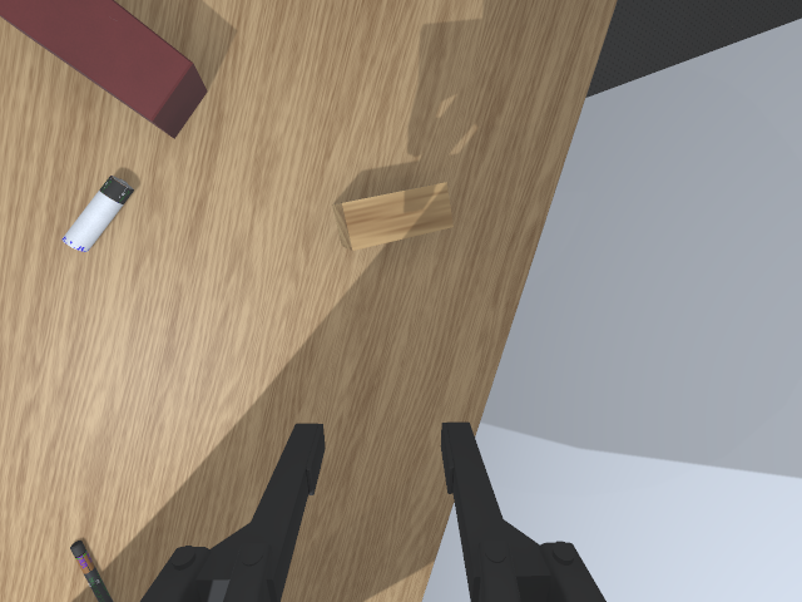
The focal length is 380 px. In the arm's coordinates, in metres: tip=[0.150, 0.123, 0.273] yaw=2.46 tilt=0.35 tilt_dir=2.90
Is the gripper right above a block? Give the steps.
Block: pixel (392, 216)
Spot straight below the gripper: (318, 308)
Error right in the picture ≈ 0.051 m
Error up in the picture ≈ 0.072 m
Picture right, in the arm's axes = (cos(yaw), sin(yaw)) = (cos(2.46), sin(2.46)) = (-0.777, 0.630)
Picture up, in the arm's axes = (-sin(yaw), cos(yaw)) = (-0.630, -0.777)
Move = error right · picture right + error up · picture up = 0.051 · (-0.777, 0.630) + 0.072 · (-0.630, -0.777) = (-0.085, -0.024) m
New position = tip + move = (0.150, 0.123) + (-0.085, -0.024) = (0.065, 0.099) m
Distance to move = √((-0.085)² + (-0.024)²) = 0.088 m
Lined up (within 0.02 m)? 0.088 ≥ 0.02, so no
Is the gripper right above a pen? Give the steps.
Pen: pixel (90, 572)
Spot straight below the gripper: (318, 308)
Error right in the picture ≈ -0.179 m
Error up in the picture ≈ -0.188 m
Picture right, in the arm's axes = (cos(yaw), sin(yaw)) = (cos(2.46), sin(2.46)) = (-0.777, 0.630)
Picture up, in the arm's axes = (-sin(yaw), cos(yaw)) = (-0.630, -0.777)
Move = error right · picture right + error up · picture up = -0.179 · (-0.777, 0.630) + (-0.188) · (-0.630, -0.777) = (0.258, 0.033) m
New position = tip + move = (0.150, 0.123) + (0.258, 0.033) = (0.408, 0.156) m
Distance to move = √(0.258² + 0.033²) = 0.260 m
Lined up (within 0.02 m)? 0.260 ≥ 0.02, so no
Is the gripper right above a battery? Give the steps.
Battery: pixel (98, 215)
Spot straight below the gripper: (318, 308)
Error right in the picture ≈ -0.132 m
Error up in the picture ≈ 0.075 m
Picture right, in the arm's axes = (cos(yaw), sin(yaw)) = (cos(2.46), sin(2.46)) = (-0.777, 0.630)
Picture up, in the arm's axes = (-sin(yaw), cos(yaw)) = (-0.630, -0.777)
Move = error right · picture right + error up · picture up = -0.132 · (-0.777, 0.630) + 0.075 · (-0.630, -0.777) = (0.055, -0.141) m
New position = tip + move = (0.150, 0.123) + (0.055, -0.141) = (0.205, -0.018) m
Distance to move = √(0.055² + (-0.141)²) = 0.151 m
Lined up (within 0.02 m)? 0.151 ≥ 0.02, so no
